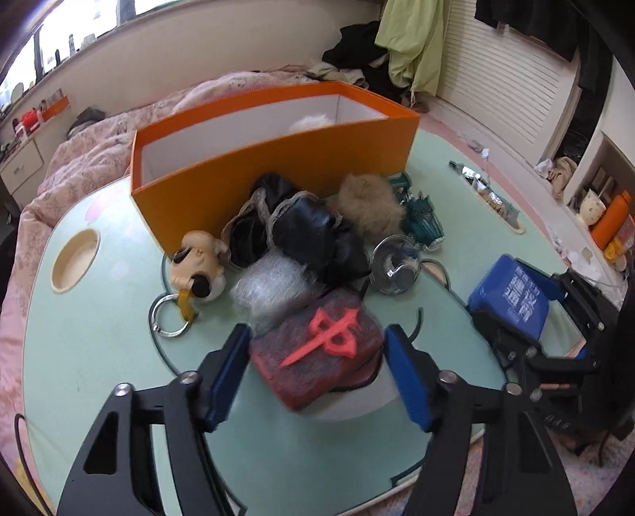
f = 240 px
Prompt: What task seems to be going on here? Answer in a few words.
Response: Sorting or packing small items, probably with the box

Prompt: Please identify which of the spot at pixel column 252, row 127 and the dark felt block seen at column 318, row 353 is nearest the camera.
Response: the dark felt block seen at column 318, row 353

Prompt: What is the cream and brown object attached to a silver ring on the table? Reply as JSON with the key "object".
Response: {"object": "dog keychain"}

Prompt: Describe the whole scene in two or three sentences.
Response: A pale green table in a bedroom holds an open orange box and a pile of small items, including black pouches, a fluffy tan ball and a dog figure on a ring. Black gripper jaws with blue pads reach in from the bottom of the view, and another black gripper is at the right holding or touching a blue object. Behind the table are a bed with pink covers, hanging clothes and a white slatted door.

